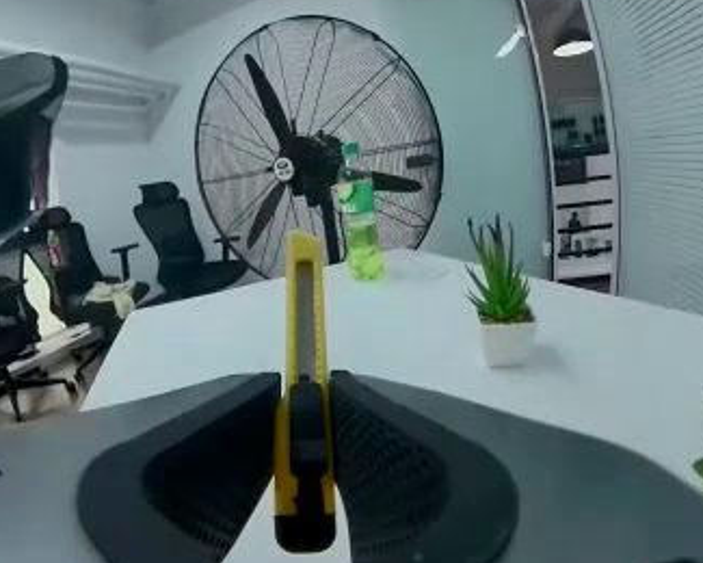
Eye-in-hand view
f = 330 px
The floor fan seen at (316, 159) lies at roughly eight hundred thirty-one millimetres from the camera.
Relative to the camera, the surface at (537, 154) sits at a depth of one thousand eight hundred sixty-seven millimetres.
Between the surface at (396, 364) and the floor fan seen at (316, 159), the distance is six hundred fifty-six millimetres.
The depth of the surface at (457, 208) is two thousand eighty-four millimetres.
In camera coordinates, the surface at (466, 200) has a depth of two thousand fifty-two millimetres.
Going straight from the surface at (466, 200) to the surface at (379, 425) covers two thousand one hundred sixty-nine millimetres.
A string stretched from the surface at (210, 141) to the surface at (507, 332) would measure nine hundred seventy millimetres.
Relative to the camera, the surface at (210, 141) sits at a depth of eight hundred ninety-nine millimetres.
